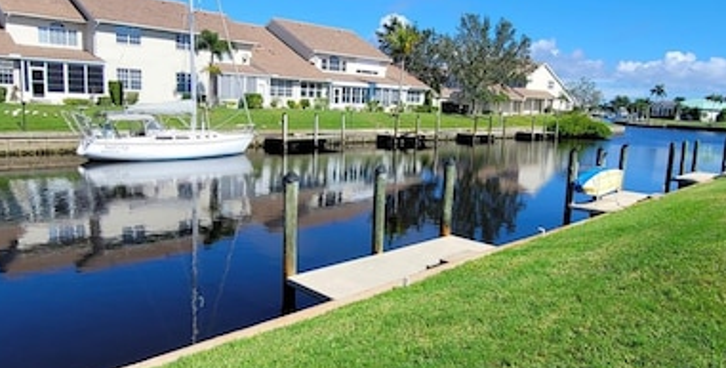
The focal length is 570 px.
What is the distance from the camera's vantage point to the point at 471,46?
7113 centimetres

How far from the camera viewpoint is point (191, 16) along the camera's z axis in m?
30.1

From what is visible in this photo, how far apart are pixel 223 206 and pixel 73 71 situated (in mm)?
24583

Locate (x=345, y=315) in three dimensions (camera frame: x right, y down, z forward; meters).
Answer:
(-0.19, 1.62, 7.14)

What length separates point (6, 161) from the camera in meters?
26.5

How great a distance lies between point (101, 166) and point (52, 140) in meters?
3.07

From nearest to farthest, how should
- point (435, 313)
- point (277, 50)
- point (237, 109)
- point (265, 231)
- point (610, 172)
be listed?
point (435, 313) < point (265, 231) < point (610, 172) < point (237, 109) < point (277, 50)

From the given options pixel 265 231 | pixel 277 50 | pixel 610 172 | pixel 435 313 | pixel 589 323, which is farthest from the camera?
pixel 277 50

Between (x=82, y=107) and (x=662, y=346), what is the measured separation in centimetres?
3699

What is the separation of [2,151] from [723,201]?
91.3 feet

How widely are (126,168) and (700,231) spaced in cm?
2470

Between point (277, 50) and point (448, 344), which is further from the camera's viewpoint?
point (277, 50)

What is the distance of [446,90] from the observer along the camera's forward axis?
246 ft

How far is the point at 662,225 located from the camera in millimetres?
9268

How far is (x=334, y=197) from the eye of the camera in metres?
22.2

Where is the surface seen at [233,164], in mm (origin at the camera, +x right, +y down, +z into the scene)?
(-6397, -951, 29358)

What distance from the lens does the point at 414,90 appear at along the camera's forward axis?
62.2 metres

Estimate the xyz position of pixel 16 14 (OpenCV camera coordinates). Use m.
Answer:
(-21.15, -10.41, 37.03)

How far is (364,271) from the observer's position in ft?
35.3

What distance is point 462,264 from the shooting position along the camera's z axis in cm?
930

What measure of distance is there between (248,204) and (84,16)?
27.6 meters

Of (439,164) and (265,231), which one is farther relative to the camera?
(439,164)

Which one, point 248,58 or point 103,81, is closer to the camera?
point 103,81
